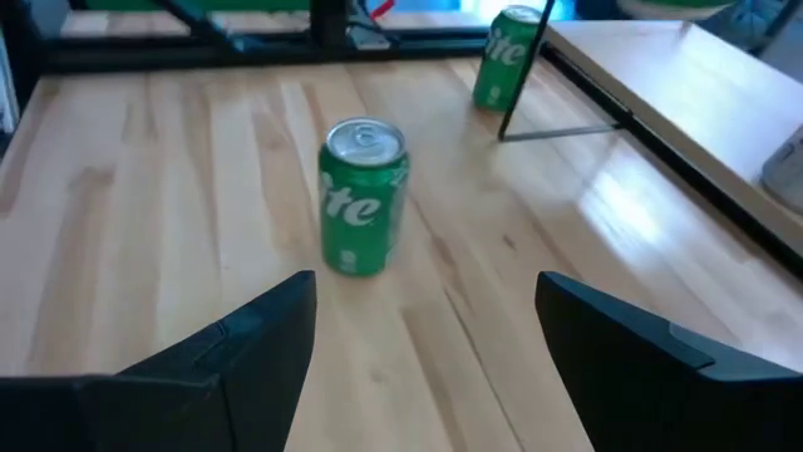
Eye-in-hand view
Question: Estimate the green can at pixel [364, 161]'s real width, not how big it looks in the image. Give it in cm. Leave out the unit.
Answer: 5.8

